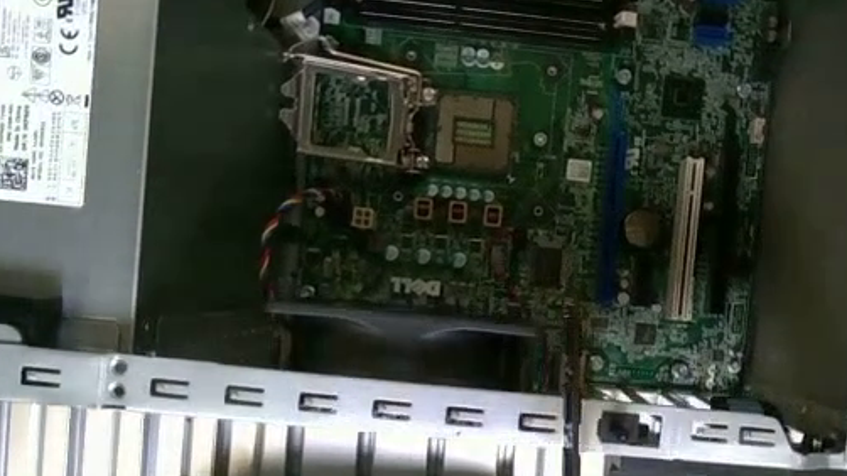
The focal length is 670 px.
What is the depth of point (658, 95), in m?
0.360
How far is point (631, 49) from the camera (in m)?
0.358
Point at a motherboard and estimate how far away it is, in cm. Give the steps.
Position in the image: (534, 95)
Edges: (294, 118), (762, 170)
Span in the image = √((762 − 294)² + (170 − 118)²) = 471 px
Real span ≈ 24.7 cm
Distance = focal length × real span / span in the image = 670 × 24.7 / 471 = 35.1 cm
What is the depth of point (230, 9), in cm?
26.2
